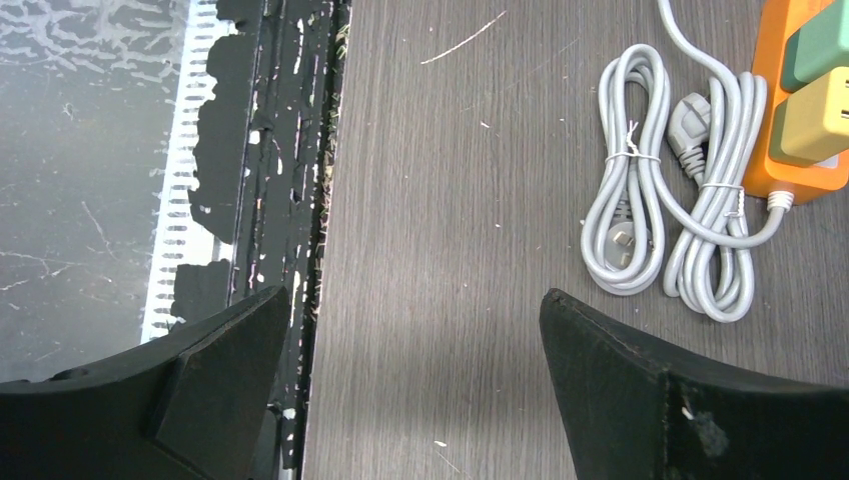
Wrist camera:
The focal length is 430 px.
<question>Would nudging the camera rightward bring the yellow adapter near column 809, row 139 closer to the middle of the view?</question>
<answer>yes</answer>
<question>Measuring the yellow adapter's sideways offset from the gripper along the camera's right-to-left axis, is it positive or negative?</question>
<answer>negative</answer>
